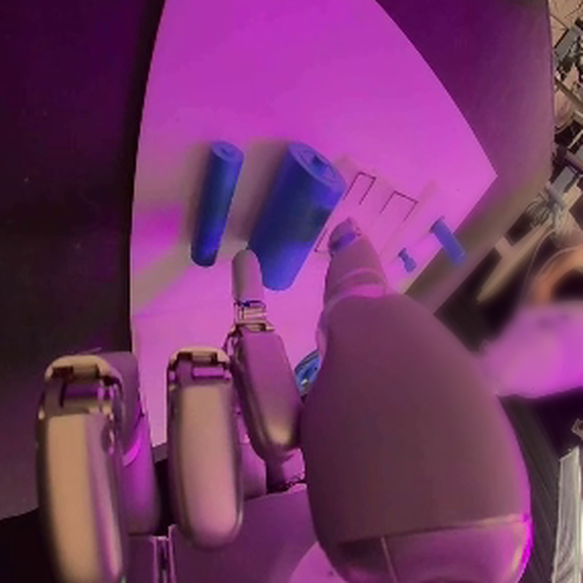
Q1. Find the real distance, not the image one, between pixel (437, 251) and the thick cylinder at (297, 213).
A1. 30.0cm

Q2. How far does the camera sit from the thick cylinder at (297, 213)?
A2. 12.7cm

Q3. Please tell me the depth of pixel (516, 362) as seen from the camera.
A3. 30.4cm

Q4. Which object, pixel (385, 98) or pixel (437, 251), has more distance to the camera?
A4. pixel (437, 251)

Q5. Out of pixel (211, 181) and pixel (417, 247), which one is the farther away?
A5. pixel (417, 247)

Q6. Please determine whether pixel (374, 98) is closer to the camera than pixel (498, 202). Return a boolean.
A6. true

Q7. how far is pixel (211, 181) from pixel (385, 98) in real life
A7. 10.4cm

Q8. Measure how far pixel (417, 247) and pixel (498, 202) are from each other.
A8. 23.9cm

